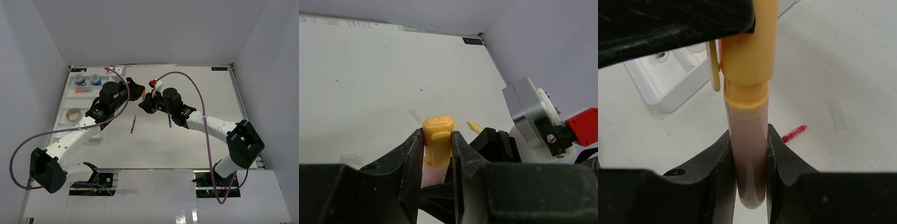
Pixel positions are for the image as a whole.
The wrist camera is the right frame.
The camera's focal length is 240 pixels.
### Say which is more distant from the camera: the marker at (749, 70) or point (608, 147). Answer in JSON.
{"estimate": "point (608, 147)"}

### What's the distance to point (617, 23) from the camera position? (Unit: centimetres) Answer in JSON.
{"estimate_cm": 4.7}

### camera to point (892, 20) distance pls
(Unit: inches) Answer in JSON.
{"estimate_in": 13.1}

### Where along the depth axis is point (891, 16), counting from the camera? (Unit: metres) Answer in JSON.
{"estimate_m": 0.336}

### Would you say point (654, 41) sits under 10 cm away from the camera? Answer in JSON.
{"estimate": true}

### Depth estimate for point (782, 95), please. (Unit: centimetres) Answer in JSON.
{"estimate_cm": 35.6}

